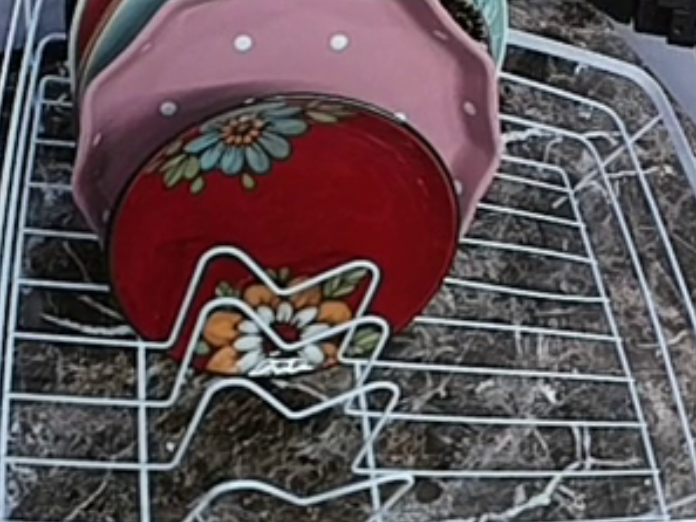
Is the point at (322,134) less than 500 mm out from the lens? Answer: Yes.
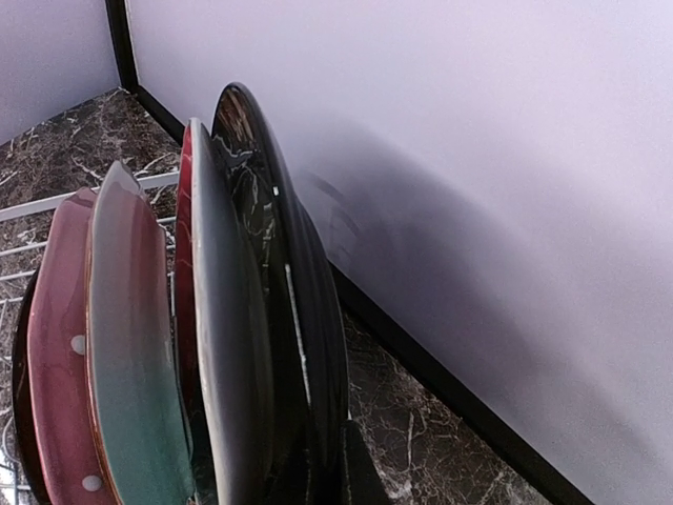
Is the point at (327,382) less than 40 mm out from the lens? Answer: No.
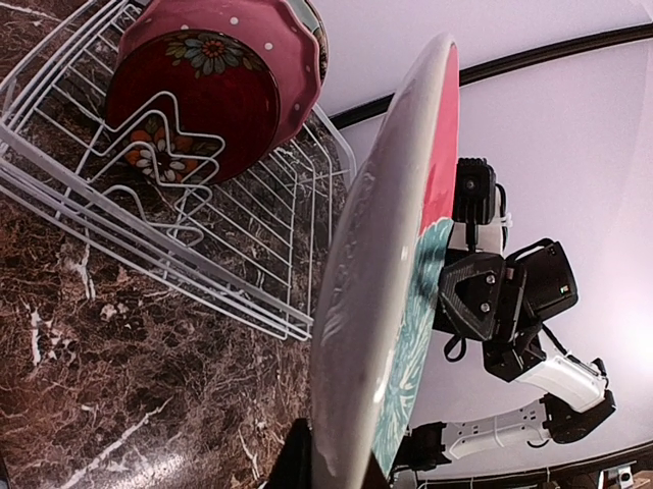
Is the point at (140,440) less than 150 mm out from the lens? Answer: No.
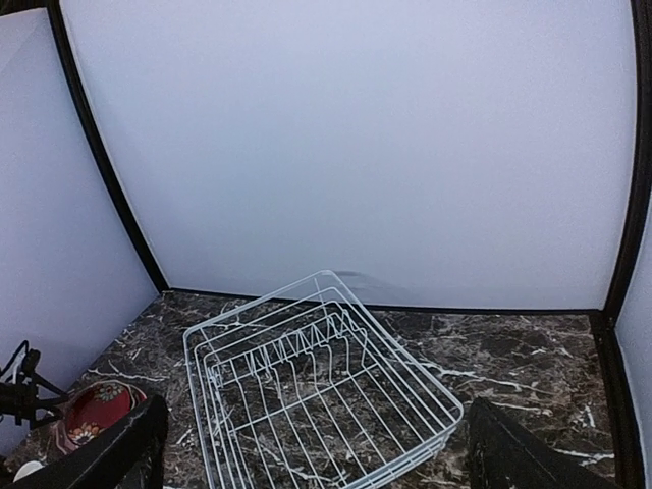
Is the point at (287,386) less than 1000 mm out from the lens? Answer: Yes.
